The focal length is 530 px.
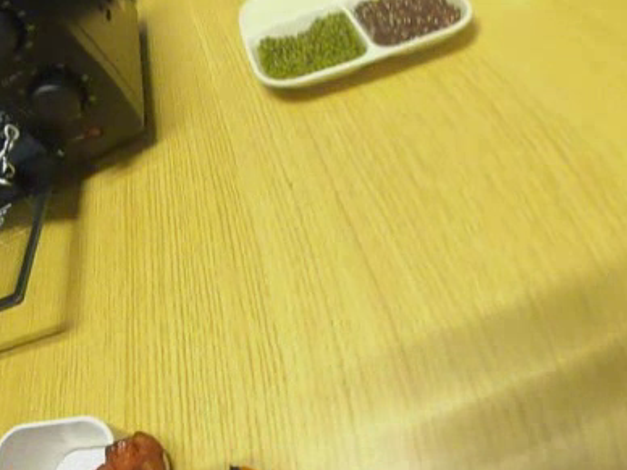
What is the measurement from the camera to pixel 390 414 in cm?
18.2

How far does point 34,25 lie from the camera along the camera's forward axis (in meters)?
0.249

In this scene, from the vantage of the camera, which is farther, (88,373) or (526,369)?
(88,373)

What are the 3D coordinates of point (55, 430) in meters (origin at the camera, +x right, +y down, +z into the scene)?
(-0.105, 0.096, 0.187)

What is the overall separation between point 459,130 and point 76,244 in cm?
24.5

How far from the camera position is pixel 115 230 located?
0.304 metres

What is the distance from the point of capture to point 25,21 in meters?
0.244

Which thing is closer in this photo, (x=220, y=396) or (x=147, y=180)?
(x=220, y=396)

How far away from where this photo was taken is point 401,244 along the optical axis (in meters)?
0.228

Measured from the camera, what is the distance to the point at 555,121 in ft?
0.775

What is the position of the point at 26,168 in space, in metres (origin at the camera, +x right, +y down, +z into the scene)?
(-0.195, -0.056, 0.319)

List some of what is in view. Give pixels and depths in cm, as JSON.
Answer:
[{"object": "ridged white tray", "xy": [52, 465], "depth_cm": 19.2}]

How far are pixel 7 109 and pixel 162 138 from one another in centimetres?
11.1

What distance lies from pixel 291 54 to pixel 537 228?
0.675ft

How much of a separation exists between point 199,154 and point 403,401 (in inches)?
8.47

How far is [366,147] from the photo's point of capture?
0.271 metres

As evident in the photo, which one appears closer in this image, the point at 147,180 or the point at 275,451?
the point at 275,451

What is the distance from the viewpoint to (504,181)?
0.227 meters
